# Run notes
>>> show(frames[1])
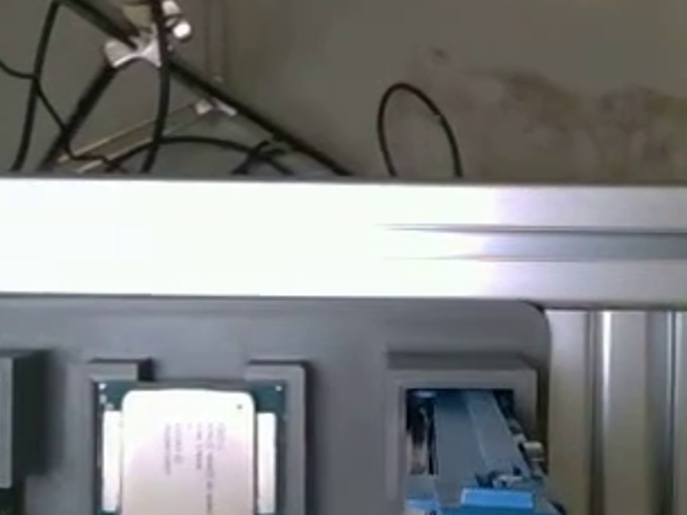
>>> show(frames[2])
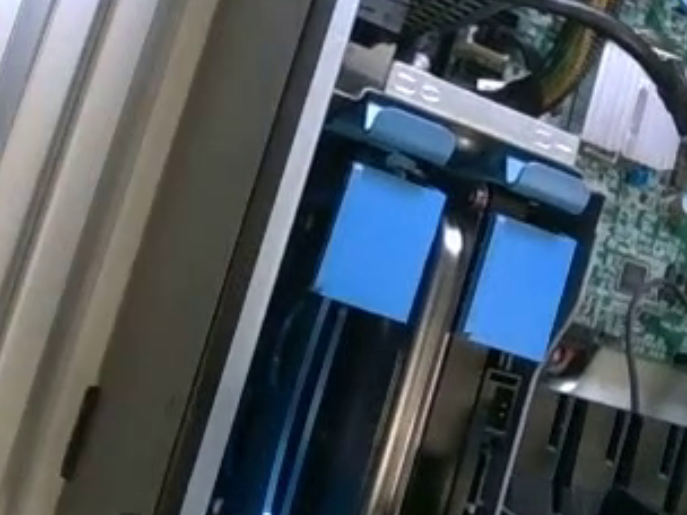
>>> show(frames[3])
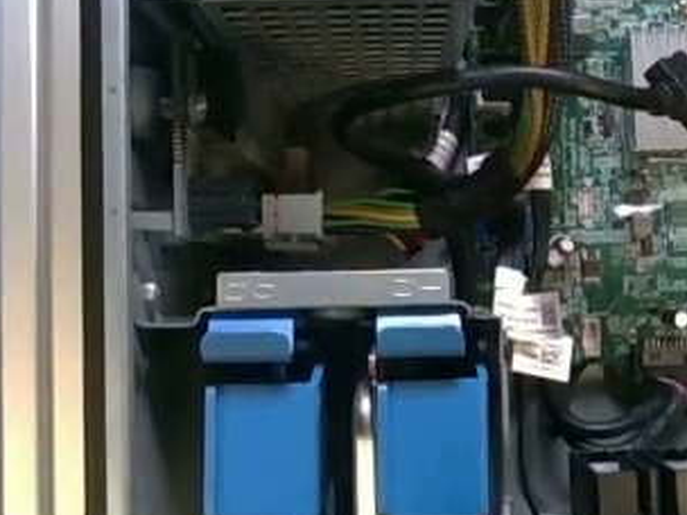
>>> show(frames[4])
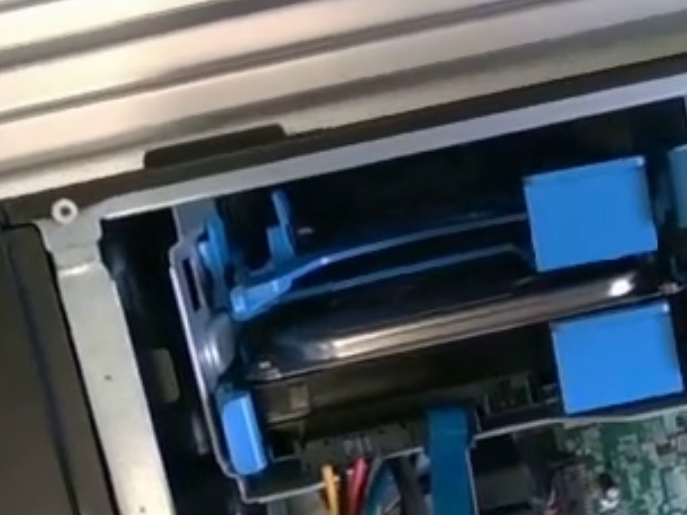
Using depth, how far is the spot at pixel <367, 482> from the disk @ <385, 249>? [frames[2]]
The distance is about 4.9 centimeters.
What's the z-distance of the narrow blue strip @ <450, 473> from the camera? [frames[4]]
Close to 18.7 centimeters.
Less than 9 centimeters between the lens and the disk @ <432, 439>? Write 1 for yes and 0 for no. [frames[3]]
0
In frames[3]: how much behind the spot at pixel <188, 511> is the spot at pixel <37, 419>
Approximately 14.3 centimeters.
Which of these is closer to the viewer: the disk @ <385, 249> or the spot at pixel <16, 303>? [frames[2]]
The disk @ <385, 249>, by the look of it.
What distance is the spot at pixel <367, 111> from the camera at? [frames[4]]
Maybe 34.7 centimeters.
